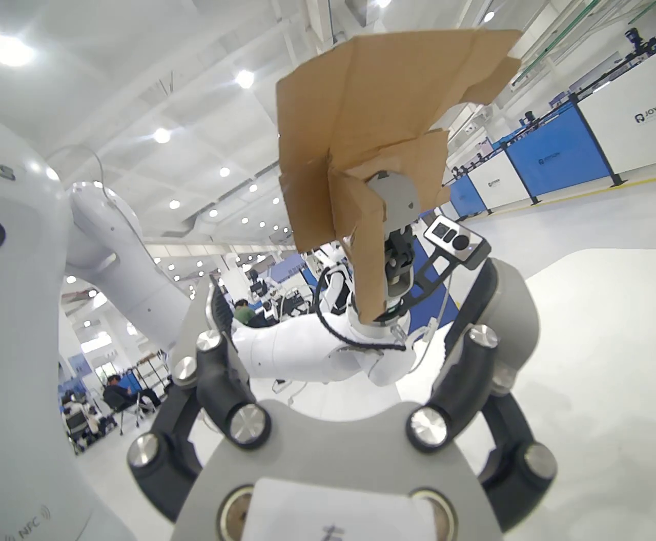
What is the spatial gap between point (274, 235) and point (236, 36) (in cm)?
369.8

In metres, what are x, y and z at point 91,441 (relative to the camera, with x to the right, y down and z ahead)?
(-3.989, 2.958, 3.503)

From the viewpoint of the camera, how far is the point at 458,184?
568.4 cm

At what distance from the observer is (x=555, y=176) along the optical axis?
12.016 feet

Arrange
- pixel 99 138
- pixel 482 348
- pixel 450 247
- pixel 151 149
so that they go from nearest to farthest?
pixel 482 348 → pixel 450 247 → pixel 99 138 → pixel 151 149

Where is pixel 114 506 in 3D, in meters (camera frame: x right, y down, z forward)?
(-2.051, 2.272, 1.913)

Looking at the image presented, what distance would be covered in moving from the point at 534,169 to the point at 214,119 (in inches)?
208.86

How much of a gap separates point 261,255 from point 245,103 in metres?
2.932

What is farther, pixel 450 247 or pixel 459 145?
pixel 459 145

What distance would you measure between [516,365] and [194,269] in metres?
6.432

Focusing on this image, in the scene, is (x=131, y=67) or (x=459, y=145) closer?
(x=131, y=67)

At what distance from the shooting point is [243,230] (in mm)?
5774

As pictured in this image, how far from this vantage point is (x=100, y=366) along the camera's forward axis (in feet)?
13.835

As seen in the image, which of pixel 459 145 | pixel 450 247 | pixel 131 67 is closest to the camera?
pixel 450 247

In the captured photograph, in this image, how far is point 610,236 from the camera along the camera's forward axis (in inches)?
77.04

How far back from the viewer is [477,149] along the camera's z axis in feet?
17.046

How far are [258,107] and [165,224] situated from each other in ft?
10.740

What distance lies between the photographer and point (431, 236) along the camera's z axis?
285 mm

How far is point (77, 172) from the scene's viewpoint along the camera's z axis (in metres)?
3.337

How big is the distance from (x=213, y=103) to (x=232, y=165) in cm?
142.2

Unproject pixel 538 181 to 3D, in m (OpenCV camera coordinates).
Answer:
(3.363, -1.310, 3.964)

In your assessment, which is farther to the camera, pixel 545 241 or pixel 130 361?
pixel 130 361

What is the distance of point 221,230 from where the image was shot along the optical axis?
570.4 cm
